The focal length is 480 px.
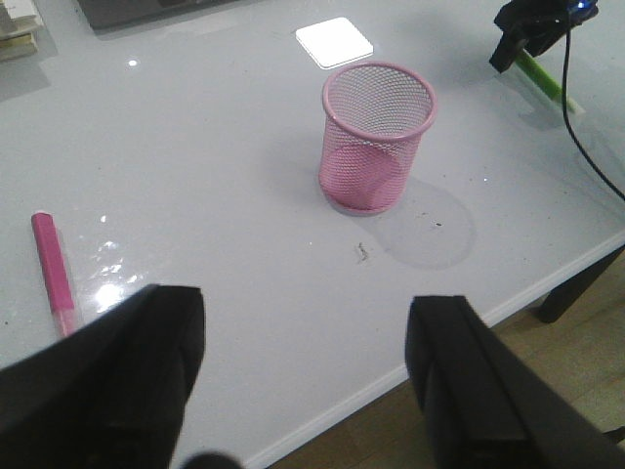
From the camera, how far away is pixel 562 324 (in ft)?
3.85

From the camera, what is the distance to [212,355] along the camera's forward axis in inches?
13.65

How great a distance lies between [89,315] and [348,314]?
19.4cm

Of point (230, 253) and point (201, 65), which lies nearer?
point (230, 253)

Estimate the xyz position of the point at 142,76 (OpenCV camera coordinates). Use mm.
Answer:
(-184, -146, 518)

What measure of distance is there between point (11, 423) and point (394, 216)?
0.38 metres

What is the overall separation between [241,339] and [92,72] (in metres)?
0.35

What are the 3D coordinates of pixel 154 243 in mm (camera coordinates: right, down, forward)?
(-132, 26, 399)

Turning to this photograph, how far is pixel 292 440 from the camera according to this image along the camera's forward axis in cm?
31.7

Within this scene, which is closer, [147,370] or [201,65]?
[147,370]

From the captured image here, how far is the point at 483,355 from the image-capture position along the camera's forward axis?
3.52 inches

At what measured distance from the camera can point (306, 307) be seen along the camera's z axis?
37.1cm

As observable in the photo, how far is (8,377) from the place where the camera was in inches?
2.94

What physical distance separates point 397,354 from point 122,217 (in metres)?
0.25

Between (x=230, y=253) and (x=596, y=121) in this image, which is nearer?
(x=230, y=253)

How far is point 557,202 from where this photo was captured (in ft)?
1.45

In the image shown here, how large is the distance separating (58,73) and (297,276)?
352mm

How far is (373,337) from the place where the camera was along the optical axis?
35.9 centimetres

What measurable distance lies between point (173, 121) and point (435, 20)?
0.35 meters

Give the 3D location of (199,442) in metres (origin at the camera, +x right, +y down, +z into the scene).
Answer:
(-0.074, 0.149, 0.313)

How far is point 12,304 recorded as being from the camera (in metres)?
0.36

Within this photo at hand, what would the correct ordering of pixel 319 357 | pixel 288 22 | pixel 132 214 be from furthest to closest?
pixel 288 22, pixel 132 214, pixel 319 357

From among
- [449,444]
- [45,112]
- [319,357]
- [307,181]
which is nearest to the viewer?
[449,444]
